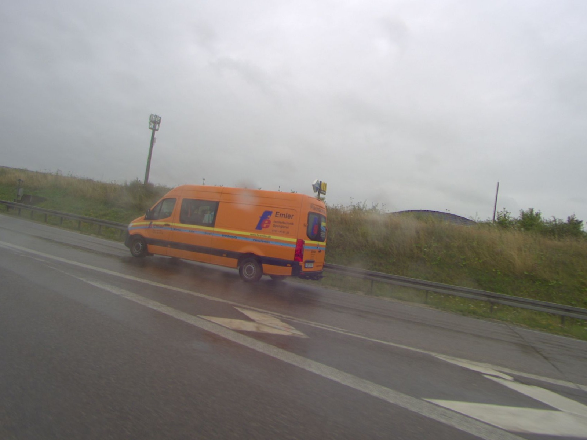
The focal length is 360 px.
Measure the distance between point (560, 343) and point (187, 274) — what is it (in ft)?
31.4

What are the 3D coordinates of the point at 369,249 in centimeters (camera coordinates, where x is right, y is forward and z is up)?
(372, 1747, -139)

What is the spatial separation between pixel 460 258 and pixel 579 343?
7.98 metres

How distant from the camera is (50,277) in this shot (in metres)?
6.73

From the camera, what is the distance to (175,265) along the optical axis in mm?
11216

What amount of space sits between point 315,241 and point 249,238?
1.99 metres

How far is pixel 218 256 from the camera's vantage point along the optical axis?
35.2ft

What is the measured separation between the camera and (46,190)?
34.6m

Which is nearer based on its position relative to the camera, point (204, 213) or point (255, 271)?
point (255, 271)

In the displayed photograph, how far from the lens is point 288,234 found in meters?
9.85

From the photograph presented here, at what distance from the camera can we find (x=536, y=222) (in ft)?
81.0

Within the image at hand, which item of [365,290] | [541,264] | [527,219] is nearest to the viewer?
[365,290]

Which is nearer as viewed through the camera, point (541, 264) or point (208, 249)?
point (208, 249)

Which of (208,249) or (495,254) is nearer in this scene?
(208,249)

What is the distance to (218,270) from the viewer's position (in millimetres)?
10630

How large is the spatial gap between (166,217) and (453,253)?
40.6ft

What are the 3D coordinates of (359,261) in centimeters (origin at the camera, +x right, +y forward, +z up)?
(310, 1681, -191)

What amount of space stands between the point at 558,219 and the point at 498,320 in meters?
19.7

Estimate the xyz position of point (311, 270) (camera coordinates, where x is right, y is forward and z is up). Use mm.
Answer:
(488, 9473, -1291)

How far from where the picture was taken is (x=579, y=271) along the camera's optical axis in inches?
581

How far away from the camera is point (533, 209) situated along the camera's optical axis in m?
29.0

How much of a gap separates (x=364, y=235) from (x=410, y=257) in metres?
2.61

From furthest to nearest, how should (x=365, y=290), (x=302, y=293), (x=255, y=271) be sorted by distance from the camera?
(x=365, y=290), (x=255, y=271), (x=302, y=293)
